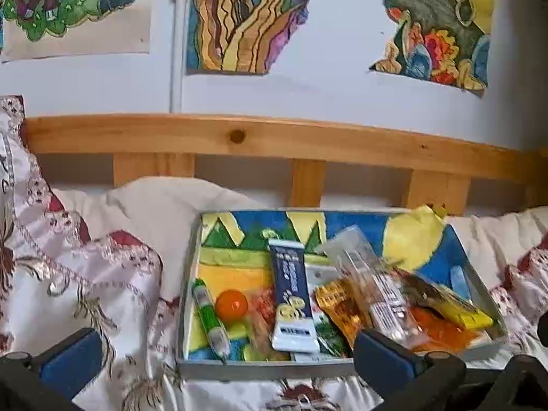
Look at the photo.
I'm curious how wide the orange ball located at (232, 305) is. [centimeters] 3.4 centimeters
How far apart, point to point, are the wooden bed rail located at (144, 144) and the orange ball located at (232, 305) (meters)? 0.276 meters
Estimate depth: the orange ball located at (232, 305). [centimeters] 38.6 centimeters
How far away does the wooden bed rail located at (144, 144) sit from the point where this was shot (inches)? 21.1 inches
